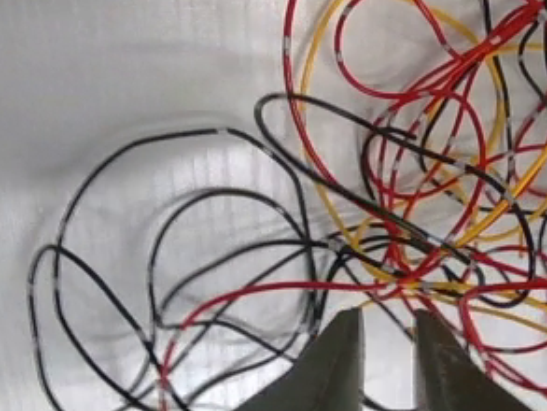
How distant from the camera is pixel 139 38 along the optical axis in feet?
0.573

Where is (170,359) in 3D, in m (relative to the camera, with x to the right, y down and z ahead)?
(-0.030, 0.044, 0.212)

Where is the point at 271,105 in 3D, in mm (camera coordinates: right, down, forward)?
(-1, -25, 190)

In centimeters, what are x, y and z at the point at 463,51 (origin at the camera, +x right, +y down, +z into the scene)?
(5.1, -4.2, 19.8)

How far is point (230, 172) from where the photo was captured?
19.4cm

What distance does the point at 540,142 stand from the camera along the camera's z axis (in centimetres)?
21.8

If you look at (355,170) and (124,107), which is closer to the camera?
(124,107)

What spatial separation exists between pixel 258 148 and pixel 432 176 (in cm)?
5.3

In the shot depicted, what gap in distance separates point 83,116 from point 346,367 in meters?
0.099

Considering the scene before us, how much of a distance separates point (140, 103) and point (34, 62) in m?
0.024

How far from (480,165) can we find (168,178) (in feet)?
0.297

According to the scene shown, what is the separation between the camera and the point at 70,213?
0.612 ft

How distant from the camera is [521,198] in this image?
0.224 m

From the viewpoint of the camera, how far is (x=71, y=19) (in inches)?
6.66

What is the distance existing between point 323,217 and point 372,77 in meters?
0.041

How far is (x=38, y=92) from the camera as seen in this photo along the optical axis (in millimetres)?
173

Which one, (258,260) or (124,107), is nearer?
(124,107)

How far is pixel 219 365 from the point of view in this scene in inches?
8.55

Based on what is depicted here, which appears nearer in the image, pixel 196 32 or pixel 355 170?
pixel 196 32

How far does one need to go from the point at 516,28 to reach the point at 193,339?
0.413 feet

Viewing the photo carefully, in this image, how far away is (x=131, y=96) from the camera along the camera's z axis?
0.179 m
